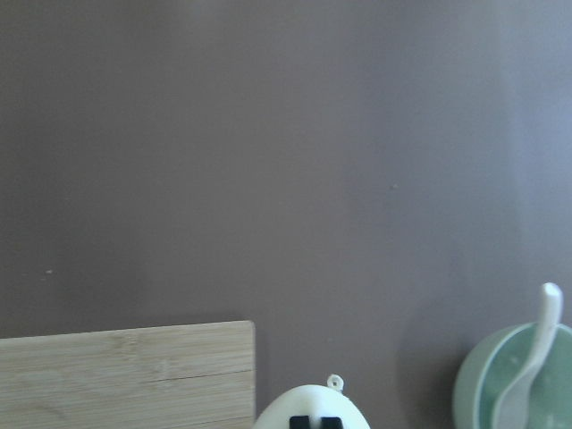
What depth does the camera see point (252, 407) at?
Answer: I'd estimate 32.4 centimeters.
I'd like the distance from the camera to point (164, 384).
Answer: I'd estimate 30.4 centimeters.
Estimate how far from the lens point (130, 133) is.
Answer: 33.6 centimeters.
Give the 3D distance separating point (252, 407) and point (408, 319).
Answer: About 17.1 centimeters.
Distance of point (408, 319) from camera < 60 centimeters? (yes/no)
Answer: Yes.
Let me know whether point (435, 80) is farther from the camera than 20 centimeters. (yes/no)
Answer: Yes.
